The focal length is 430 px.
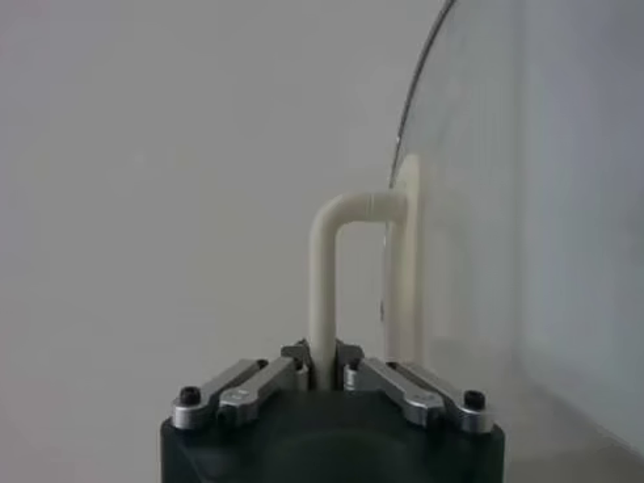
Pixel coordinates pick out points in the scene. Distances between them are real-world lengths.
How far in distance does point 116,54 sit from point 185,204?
19.8cm

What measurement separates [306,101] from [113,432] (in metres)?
0.48

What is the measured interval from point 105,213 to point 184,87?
0.592 ft

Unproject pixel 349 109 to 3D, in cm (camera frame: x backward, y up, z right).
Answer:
(-51.6, 15.5, 3.2)

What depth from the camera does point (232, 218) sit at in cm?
52.0

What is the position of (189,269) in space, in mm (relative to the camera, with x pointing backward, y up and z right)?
(-522, -35, -163)

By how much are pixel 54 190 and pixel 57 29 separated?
19.4cm

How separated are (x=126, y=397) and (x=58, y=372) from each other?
0.306ft

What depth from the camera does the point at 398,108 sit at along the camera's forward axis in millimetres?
517

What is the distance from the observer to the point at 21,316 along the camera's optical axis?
524mm

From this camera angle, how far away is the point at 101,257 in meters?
0.52

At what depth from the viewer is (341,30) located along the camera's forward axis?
51.2 centimetres

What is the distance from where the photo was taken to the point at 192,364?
20.79 inches

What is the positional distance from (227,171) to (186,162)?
51mm

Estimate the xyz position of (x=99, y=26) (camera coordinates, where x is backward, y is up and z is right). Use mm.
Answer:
(-508, 258, -269)

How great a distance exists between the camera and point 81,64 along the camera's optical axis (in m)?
0.51

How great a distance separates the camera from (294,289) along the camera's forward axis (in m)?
0.52

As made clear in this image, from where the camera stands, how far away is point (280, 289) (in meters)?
0.52
